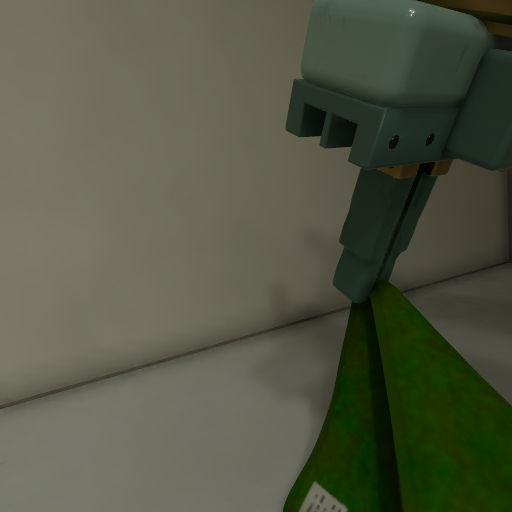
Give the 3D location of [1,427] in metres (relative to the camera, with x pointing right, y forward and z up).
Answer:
(-0.242, 0.353, -0.163)

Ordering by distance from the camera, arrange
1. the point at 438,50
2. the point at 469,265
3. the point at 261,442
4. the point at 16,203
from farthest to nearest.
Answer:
the point at 469,265, the point at 16,203, the point at 261,442, the point at 438,50

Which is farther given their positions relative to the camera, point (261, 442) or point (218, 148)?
point (218, 148)

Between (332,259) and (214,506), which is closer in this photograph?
(214,506)

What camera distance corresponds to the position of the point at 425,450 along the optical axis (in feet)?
0.447

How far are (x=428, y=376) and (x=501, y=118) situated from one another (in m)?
0.101

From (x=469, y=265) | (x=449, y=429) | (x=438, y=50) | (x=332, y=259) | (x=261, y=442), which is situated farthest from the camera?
(x=469, y=265)

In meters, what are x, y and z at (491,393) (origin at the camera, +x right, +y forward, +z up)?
(0.092, 0.145, -0.054)

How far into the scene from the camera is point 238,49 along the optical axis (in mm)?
457

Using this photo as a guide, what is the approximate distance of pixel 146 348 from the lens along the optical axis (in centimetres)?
44.7

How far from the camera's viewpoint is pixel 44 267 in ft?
1.300

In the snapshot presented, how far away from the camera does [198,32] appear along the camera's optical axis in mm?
436

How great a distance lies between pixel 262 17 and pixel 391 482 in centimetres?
50.3

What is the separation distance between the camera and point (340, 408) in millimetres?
205

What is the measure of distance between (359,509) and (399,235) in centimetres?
13.3

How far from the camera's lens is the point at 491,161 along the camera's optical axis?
5.02 inches

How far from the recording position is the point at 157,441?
0.301 metres

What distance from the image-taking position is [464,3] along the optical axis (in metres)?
0.115

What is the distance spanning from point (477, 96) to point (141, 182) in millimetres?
366

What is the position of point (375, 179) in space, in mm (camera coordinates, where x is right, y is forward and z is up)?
(54, 168, 35)

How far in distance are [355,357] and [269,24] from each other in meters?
0.440

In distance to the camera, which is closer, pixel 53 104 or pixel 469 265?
pixel 53 104

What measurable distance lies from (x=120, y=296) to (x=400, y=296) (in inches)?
13.21
